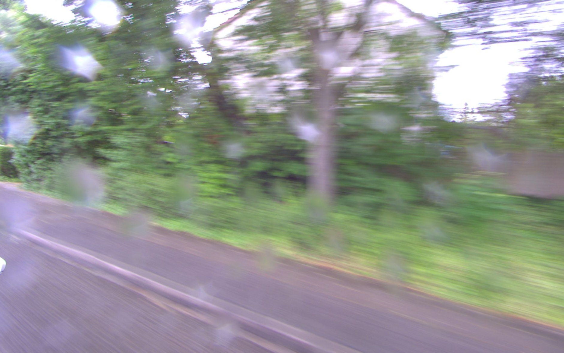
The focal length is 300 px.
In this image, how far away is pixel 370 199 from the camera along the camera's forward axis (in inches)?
248

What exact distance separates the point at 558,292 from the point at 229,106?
749 centimetres

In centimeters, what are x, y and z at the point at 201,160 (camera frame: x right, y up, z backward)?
(-200, 39, -742)

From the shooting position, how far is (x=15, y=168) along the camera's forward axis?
1243cm

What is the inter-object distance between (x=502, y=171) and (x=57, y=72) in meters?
12.4

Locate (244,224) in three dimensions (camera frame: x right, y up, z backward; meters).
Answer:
(-0.76, -0.94, -6.04)

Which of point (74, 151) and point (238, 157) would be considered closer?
point (238, 157)

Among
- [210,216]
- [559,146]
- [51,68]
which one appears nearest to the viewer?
[210,216]

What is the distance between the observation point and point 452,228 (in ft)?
20.0

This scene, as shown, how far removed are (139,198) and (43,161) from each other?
529 centimetres

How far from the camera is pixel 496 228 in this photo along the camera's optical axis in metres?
5.09

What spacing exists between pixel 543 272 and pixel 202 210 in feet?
20.6

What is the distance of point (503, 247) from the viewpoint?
5654 mm

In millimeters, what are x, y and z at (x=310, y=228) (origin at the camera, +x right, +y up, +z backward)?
(503, -908, -5328)

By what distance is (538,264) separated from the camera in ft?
17.3

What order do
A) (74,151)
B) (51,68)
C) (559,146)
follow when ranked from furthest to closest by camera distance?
(74,151) → (51,68) → (559,146)

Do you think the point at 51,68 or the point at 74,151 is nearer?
the point at 51,68

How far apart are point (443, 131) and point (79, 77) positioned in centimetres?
923

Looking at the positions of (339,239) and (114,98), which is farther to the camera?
(114,98)

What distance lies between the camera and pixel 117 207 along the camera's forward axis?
7816 millimetres

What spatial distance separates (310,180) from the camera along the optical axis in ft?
25.7

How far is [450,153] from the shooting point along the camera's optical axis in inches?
267

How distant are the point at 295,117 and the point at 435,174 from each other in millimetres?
3883
